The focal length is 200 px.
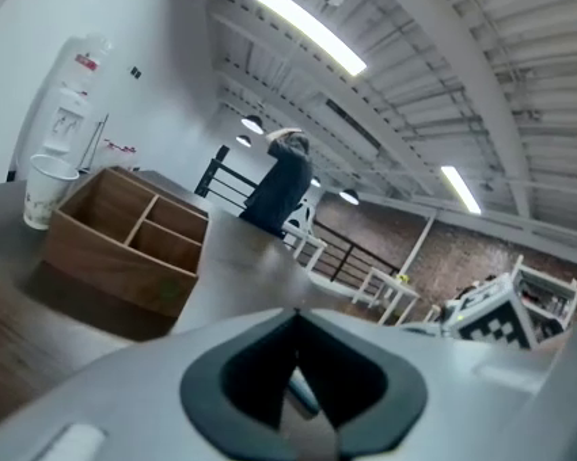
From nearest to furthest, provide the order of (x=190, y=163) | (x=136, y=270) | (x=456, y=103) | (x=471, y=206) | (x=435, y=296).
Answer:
(x=136, y=270), (x=456, y=103), (x=471, y=206), (x=435, y=296), (x=190, y=163)

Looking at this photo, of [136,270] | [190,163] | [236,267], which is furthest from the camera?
[190,163]

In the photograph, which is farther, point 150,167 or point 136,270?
point 150,167

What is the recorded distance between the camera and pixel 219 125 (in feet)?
12.414

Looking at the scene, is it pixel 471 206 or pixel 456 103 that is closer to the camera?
pixel 456 103

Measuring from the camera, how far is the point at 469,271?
2629 millimetres

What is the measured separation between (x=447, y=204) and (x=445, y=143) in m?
1.410

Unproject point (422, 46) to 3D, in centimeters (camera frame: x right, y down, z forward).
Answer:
(118.5, -158.7, 119.3)

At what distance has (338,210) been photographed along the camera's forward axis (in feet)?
15.910

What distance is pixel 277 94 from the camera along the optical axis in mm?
3294

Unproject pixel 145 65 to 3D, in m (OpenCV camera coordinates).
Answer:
(-1.505, -1.700, 1.497)

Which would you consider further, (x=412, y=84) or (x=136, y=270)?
(x=412, y=84)

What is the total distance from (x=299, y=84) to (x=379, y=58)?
149.2 cm

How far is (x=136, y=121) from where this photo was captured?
1993mm

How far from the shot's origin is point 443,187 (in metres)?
3.095

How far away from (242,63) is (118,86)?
2.266 metres

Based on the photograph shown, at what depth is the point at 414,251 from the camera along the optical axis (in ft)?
11.318

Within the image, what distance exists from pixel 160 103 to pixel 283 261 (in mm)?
2916

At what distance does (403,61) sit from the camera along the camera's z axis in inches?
57.91

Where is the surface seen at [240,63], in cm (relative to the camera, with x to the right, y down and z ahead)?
(-83.0, -288.4, 284.4)

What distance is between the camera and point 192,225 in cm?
33.4

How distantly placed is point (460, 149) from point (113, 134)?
4.241m

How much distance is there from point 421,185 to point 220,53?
4.107 metres
